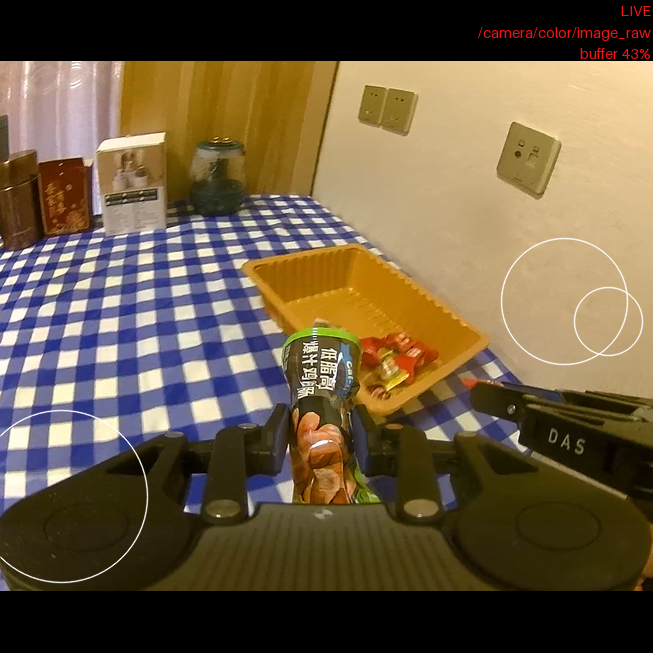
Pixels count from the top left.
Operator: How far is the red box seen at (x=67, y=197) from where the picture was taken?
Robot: 47.8 centimeters
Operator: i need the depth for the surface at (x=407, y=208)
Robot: 59.1 centimeters
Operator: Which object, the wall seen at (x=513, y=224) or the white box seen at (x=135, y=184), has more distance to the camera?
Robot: The white box
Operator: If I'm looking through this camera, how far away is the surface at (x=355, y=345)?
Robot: 17.7 centimeters
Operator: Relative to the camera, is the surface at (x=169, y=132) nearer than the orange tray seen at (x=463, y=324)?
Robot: Nope
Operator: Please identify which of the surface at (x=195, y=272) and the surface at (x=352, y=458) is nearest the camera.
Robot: The surface at (x=352, y=458)
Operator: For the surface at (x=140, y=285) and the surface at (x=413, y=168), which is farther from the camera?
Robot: The surface at (x=413, y=168)
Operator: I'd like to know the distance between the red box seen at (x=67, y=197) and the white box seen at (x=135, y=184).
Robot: 15.4 centimeters
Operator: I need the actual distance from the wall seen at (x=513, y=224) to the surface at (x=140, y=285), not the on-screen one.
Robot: 54.9 centimeters
